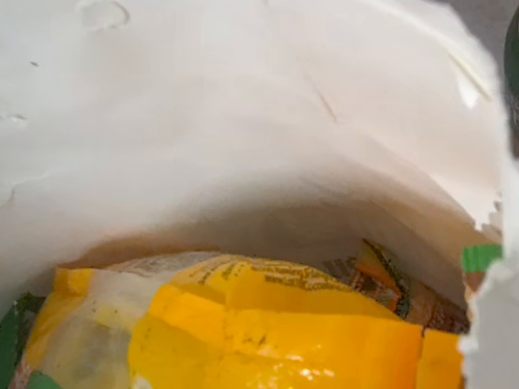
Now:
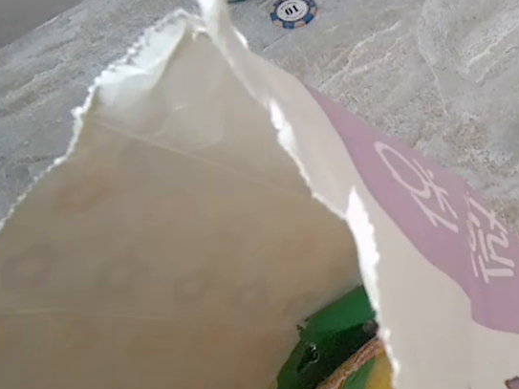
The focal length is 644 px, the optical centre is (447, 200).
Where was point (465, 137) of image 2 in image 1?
hidden
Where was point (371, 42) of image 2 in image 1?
out of view
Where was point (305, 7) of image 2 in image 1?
out of view
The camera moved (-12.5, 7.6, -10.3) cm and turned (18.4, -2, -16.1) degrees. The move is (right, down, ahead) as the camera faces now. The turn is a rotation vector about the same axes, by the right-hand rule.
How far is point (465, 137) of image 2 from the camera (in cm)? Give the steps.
Same point in image 1: hidden, so can't triangulate
Depth by eye: about 48.7 cm
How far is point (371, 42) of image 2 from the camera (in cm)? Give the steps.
Same point in image 1: out of view, so can't triangulate
Depth by eye: about 54.9 cm
